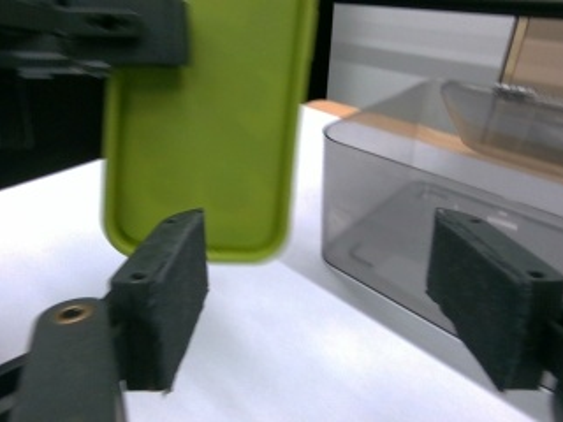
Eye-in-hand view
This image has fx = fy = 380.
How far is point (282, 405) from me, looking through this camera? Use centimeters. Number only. 19.4
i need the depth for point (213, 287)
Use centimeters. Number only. 26.4
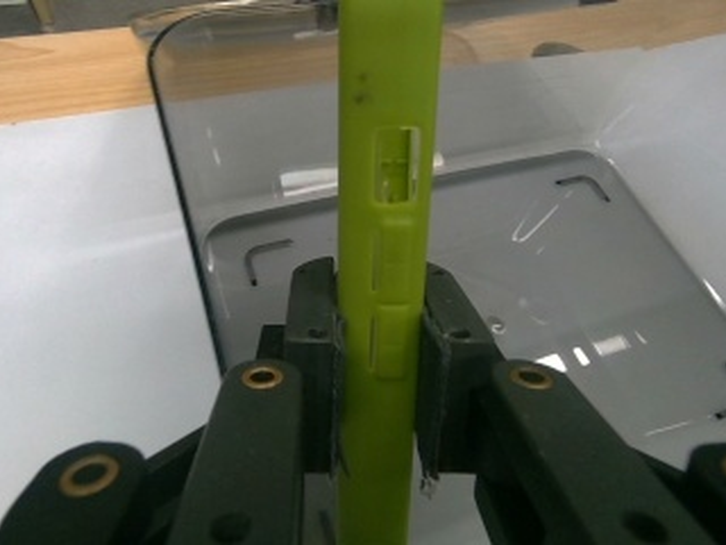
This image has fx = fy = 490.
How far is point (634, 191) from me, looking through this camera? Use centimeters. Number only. 27.3
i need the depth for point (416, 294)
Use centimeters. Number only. 8.9
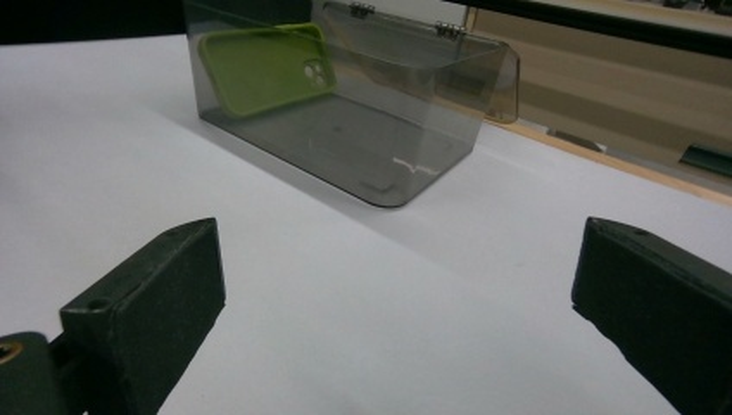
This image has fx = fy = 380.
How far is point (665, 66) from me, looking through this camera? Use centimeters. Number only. 109.3
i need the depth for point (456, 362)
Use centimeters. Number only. 17.2
